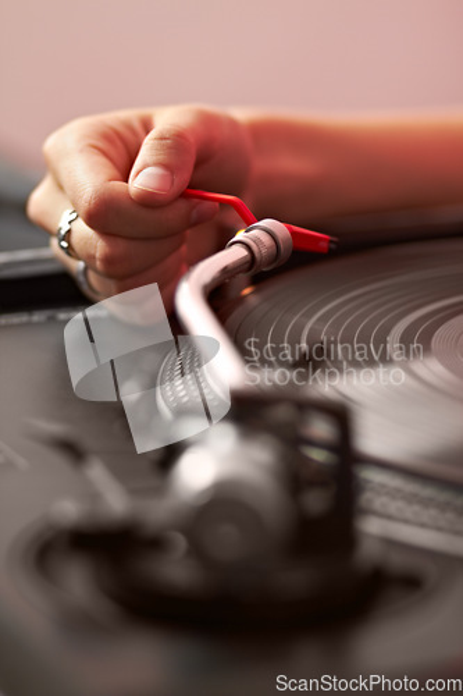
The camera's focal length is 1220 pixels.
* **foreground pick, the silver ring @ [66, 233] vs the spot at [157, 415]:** spot at [157, 415]
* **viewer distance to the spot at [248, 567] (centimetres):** 35.8
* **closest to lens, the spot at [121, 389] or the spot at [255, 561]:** spot at [255, 561]
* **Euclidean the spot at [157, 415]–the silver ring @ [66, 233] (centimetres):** 13.4
